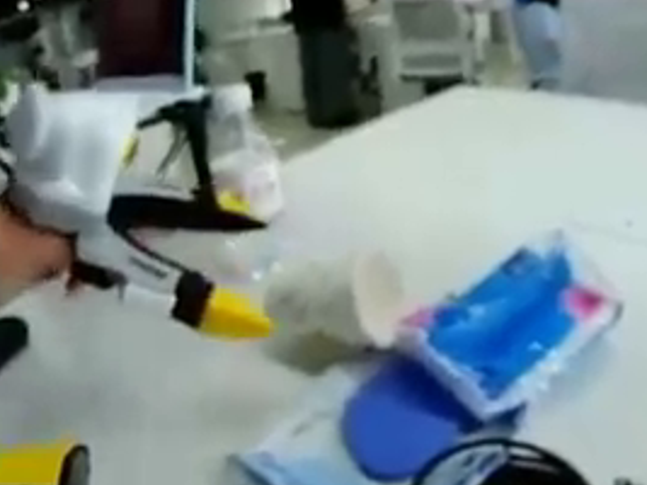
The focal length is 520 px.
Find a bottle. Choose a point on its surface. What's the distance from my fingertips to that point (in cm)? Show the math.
Where the fingertips would meet: pixel (412, 438), depth ≈ 12.8 cm
Bottle: pixel (245, 166), depth ≈ 42.8 cm
Ahead = object depth − fingertip depth = 42.8 − 12.8 = 30.0 cm
Right of the fingertips ≈ -11.7 cm
Down from the fingertips ≈ -10.9 cm
Total distance = √(ahead² + right² + down²) = √(30.0² + (-11.7)² + (-10.9)²) = 34.0 cm
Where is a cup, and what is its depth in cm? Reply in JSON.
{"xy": [350, 299], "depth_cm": 31.8}
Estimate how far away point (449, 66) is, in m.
3.021
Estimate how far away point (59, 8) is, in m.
4.657
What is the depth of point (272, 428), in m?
0.288
